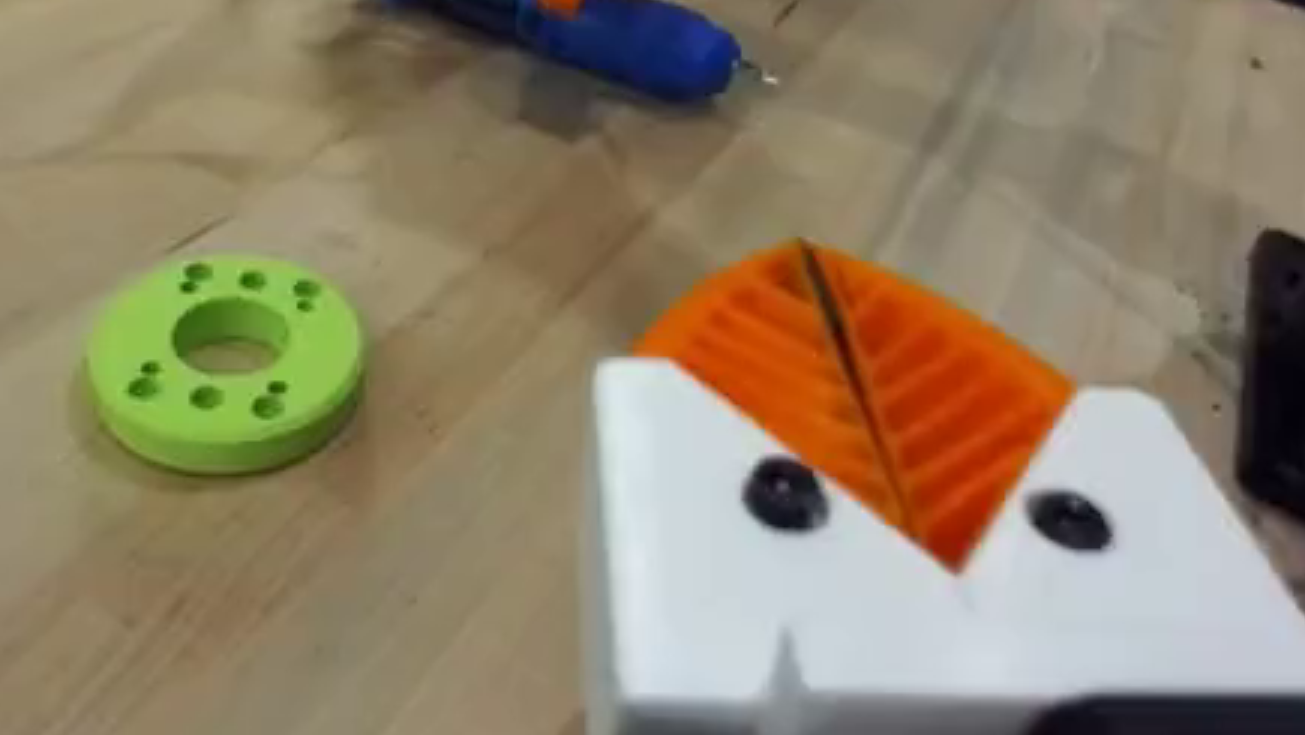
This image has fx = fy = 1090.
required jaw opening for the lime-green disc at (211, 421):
9 centimetres.
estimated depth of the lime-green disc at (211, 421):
33 centimetres.
